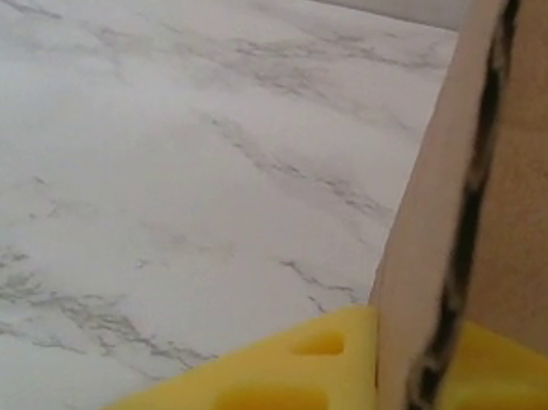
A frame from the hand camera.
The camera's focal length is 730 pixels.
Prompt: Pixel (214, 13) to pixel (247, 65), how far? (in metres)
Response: I get 0.04 m.

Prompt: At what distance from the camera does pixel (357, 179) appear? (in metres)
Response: Close to 0.31 m.

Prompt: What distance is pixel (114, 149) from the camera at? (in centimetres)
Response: Approximately 30 cm.

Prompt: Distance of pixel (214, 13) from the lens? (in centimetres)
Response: Roughly 37 cm from the viewpoint.

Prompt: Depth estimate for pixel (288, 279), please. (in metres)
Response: Looks like 0.27 m.

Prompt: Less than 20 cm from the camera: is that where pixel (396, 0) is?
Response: nope

